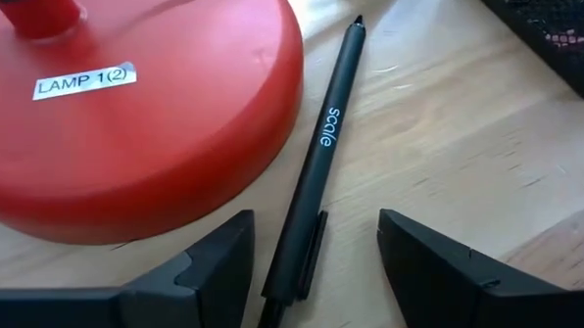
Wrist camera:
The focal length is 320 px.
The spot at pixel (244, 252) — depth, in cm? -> 8.9cm.
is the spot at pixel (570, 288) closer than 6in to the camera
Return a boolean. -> True
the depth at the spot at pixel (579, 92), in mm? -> 135mm.
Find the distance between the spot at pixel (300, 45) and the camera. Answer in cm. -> 12.1cm.
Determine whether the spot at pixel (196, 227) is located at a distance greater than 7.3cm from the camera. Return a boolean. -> True
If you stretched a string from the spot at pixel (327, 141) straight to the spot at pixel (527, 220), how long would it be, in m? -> 0.075m.
